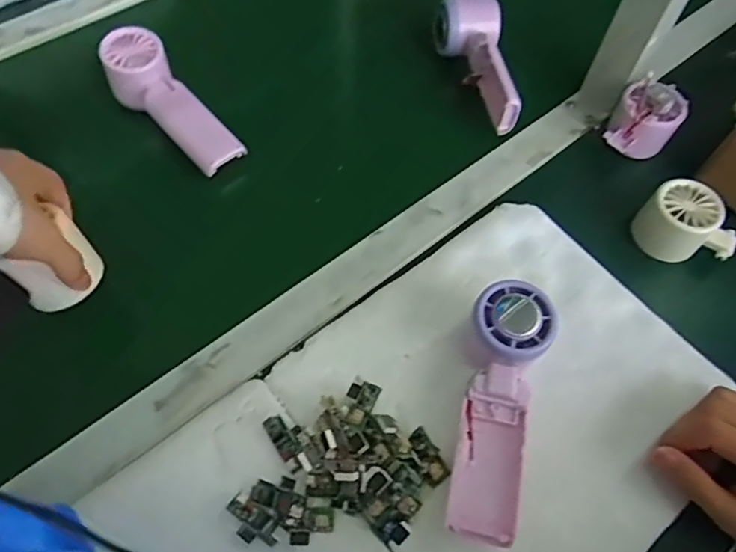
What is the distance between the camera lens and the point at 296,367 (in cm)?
40.9

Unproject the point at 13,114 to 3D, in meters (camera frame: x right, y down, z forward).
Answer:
(-0.559, -0.255, 0.886)

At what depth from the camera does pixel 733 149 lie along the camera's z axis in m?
0.453

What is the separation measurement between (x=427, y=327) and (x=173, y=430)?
0.645 ft

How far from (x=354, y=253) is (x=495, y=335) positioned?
149mm

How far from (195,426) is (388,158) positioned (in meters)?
0.369

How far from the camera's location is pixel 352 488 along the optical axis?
1.138ft

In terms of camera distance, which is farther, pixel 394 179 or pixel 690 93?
pixel 394 179

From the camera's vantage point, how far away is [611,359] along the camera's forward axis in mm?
426

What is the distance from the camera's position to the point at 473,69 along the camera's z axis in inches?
22.39

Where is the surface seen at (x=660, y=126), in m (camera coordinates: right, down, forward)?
(0.259, -0.132, 0.497)

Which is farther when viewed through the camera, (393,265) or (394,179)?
(394,179)

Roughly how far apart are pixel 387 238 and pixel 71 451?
27.8cm

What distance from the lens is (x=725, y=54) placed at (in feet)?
1.976

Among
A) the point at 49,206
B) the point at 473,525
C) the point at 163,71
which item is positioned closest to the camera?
the point at 473,525

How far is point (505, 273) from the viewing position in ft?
1.481

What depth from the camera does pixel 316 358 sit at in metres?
0.414

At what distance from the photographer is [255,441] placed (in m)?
0.375

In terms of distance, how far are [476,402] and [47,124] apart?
0.864 metres

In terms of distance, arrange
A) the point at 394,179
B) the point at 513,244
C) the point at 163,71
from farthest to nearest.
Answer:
the point at 394,179 > the point at 163,71 > the point at 513,244

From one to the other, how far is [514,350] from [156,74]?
0.397 metres

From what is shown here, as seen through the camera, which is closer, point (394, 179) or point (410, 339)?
point (410, 339)

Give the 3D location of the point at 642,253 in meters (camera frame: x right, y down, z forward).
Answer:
(0.236, -0.019, 0.483)
